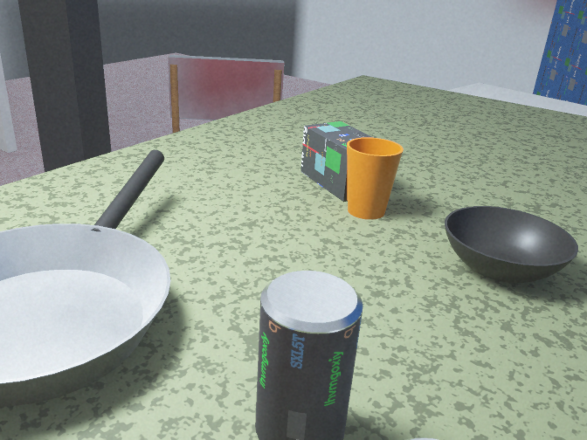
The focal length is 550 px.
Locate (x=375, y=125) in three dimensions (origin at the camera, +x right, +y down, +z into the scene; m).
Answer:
(0.165, -0.193, 1.121)

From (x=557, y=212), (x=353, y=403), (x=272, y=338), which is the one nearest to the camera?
(x=272, y=338)

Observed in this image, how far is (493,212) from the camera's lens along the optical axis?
2.238ft

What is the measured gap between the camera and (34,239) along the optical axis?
0.564 metres

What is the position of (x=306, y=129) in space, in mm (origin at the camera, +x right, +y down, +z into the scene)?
(19, -137, 831)

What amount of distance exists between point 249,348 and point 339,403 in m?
0.141

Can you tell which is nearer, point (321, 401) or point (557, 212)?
point (321, 401)

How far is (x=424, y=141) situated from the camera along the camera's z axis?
1.042 m

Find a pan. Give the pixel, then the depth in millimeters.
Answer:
(26, 307), 508 millimeters

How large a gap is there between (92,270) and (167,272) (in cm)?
11.7

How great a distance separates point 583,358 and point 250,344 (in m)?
0.300

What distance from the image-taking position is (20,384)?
0.376 m

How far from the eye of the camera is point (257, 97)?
201.5 centimetres

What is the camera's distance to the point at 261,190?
0.795m

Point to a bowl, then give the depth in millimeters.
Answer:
(508, 244), 673 millimeters

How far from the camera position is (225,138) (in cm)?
99.5

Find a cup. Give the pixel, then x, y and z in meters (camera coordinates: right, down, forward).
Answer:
[370,175], at (0.097, -0.056, 0.696)

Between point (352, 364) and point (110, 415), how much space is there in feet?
0.625

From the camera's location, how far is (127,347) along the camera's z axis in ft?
1.418

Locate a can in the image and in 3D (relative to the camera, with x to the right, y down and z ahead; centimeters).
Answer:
[306,356], at (0.8, 8.3, 33.4)
